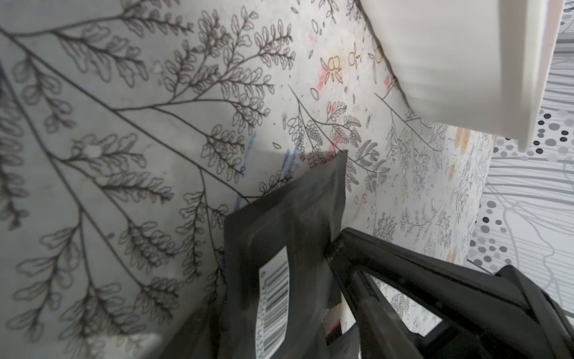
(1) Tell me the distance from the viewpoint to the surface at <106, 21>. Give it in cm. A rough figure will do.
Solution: 6 centimetres
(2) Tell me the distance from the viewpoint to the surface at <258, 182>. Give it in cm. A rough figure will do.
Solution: 11 centimetres
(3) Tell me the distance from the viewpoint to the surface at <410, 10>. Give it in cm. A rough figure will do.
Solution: 11 centimetres
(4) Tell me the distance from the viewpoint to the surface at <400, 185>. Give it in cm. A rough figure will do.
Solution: 22 centimetres
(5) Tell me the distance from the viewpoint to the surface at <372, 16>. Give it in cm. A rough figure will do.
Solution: 12 centimetres
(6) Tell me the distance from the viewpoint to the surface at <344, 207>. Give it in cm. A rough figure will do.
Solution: 16 centimetres
